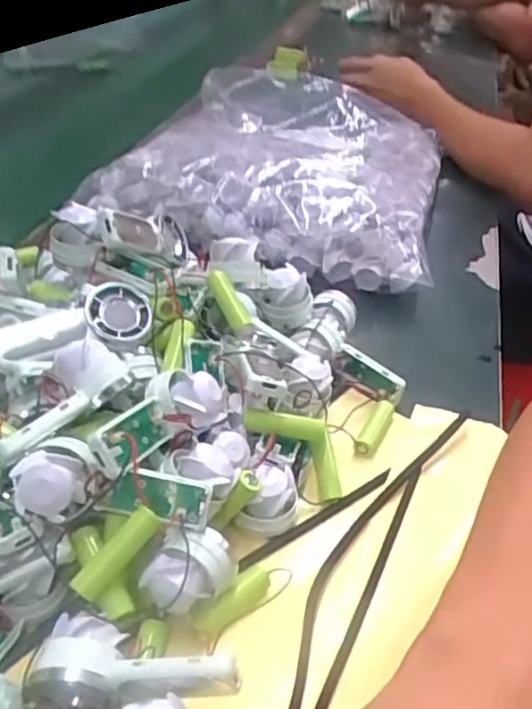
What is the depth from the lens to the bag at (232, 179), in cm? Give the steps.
Edges: (78, 185), (430, 281)
True size across the view ≈ 37.9 cm
Size in pixels = √((430 - 78)² + (281 - 185)²) = 365 px
Focal length ≈ 690 px
Depth = focal length · true size / size in pixels = 690 · 37.9 / 365 = 71.6 cm
